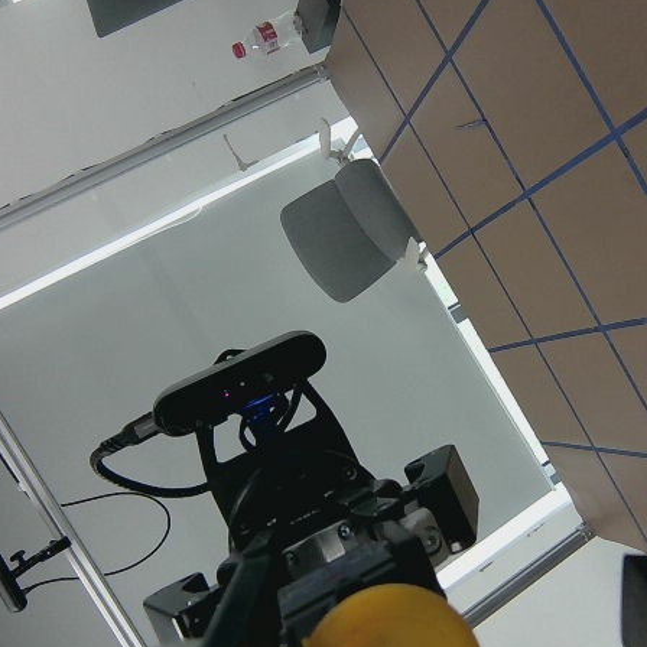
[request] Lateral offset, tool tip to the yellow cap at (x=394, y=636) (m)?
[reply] left by 0.012 m
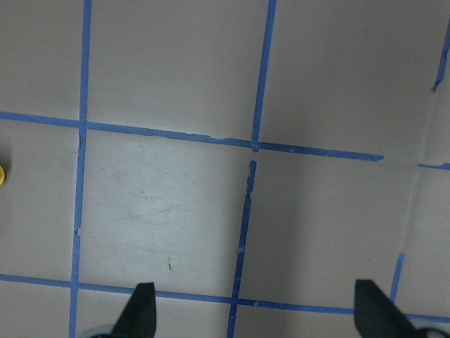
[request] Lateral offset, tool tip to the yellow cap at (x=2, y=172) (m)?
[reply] left by 0.331 m
